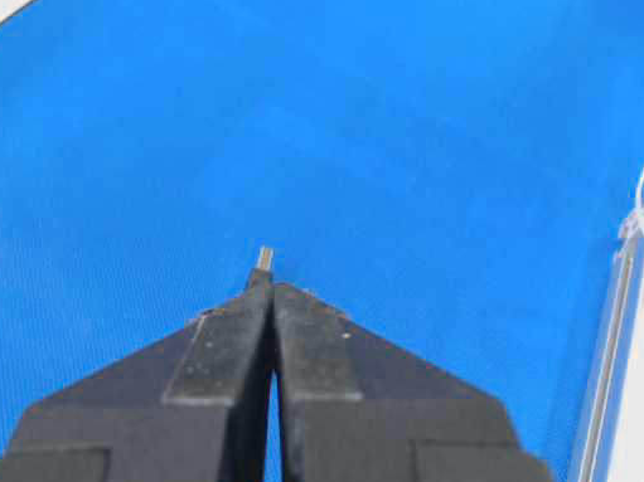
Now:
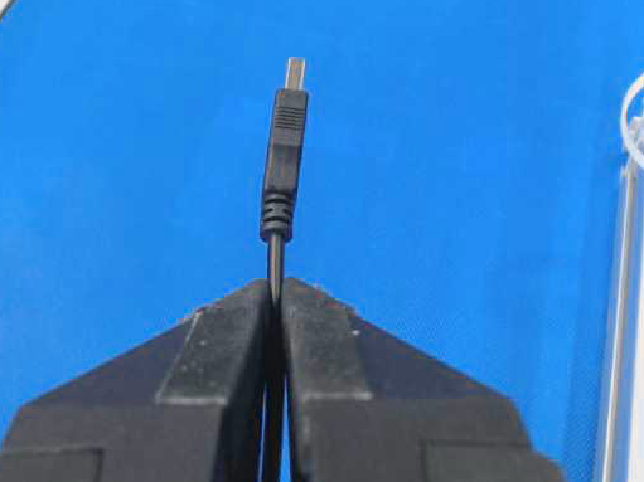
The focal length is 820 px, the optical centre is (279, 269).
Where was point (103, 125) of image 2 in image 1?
[137, 96]
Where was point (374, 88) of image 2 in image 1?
[399, 129]
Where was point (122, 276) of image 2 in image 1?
[128, 232]
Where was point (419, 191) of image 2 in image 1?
[426, 227]
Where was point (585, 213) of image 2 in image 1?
[578, 282]
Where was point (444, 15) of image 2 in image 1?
[471, 85]
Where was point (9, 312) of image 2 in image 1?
[7, 238]
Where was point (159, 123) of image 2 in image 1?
[190, 108]
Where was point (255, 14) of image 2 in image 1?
[298, 40]
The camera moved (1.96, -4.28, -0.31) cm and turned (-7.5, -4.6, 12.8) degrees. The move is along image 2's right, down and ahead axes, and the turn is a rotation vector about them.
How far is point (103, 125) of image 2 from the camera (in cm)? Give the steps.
In image 1: (137, 96)
Lens distortion: small
With the camera's turn undone = (137, 96) rotated by (7.5, 4.6, -12.8) degrees = (152, 14)
Shift in y = 14 - 125 = -111 px
Pixels from centre = 14 - 269 = -255 px
Depth = (focal length * move down - pixels from centre * move ahead) / shift = (820 * (-4.28) - (-255) * (-0.31)) / (-111) = (-3509.6 - 79.05) / (-111) = -3588.65 / (-111) = 32.3 cm
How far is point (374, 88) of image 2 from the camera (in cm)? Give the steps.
In image 1: (399, 129)
Lens distortion: small
With the camera's turn undone = (399, 129) rotated by (7.5, 4.6, -12.8) degrees = (424, -19)
Shift in y = -19 - 88 = -107 px
Pixels from centre = -19 - 269 = -288 px
Depth = (focal length * move down - pixels from centre * move ahead) / shift = (820 * (-4.28) - (-288) * (-0.31)) / (-107) = (-3509.6 - 89.28) / (-107) = -3598.88 / (-107) = 33.6 cm
